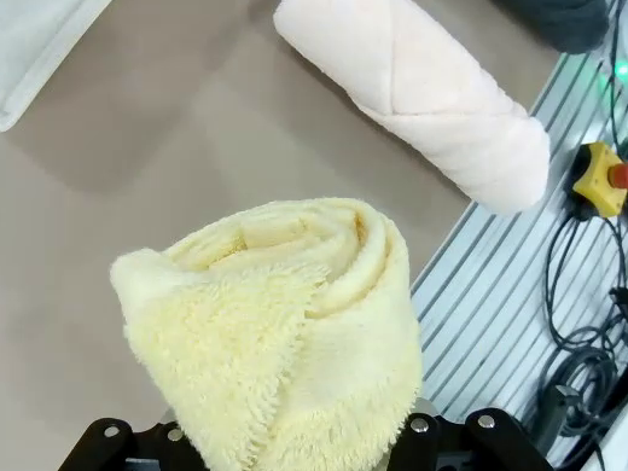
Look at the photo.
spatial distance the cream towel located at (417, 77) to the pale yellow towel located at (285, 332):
215 millimeters
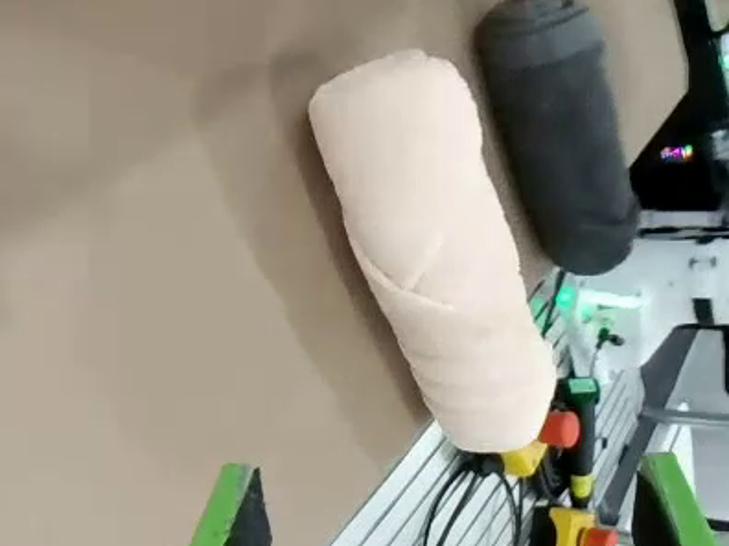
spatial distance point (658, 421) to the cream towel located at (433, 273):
920 millimeters
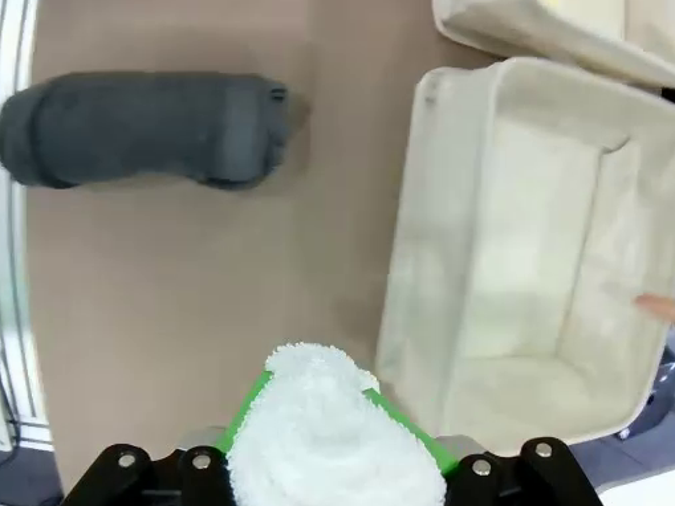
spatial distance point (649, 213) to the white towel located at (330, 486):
409 millimeters
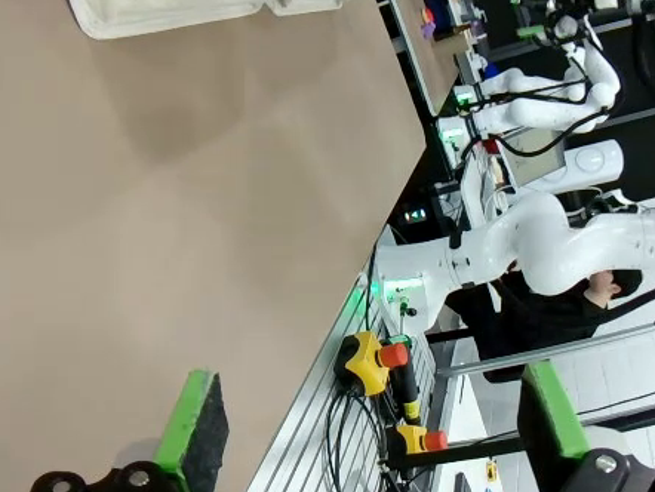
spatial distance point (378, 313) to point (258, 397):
639 millimeters
